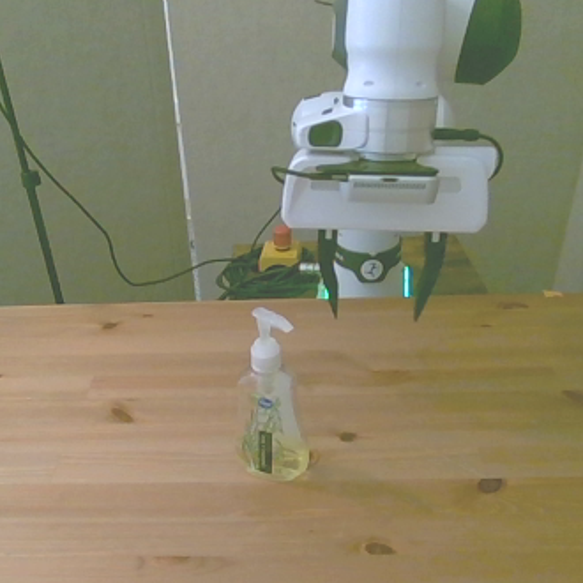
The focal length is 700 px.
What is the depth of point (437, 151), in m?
0.646
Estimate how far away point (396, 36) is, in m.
0.575
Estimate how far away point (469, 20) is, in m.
0.641
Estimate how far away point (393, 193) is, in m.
0.659
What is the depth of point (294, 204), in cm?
67.4
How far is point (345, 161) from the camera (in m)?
0.640
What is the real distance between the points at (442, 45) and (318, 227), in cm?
19.4
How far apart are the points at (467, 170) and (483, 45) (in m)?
0.119
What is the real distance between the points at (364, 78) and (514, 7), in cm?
16.9
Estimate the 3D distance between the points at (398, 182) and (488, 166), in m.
0.082
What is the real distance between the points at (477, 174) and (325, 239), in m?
0.154
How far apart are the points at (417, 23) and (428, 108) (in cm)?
7.0
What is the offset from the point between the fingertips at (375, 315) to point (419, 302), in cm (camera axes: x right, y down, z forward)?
4.2, -1.1, -2.3
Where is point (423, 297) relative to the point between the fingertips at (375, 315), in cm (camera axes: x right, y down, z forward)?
4.4, -1.7, -2.6
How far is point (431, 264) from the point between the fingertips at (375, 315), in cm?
8.2
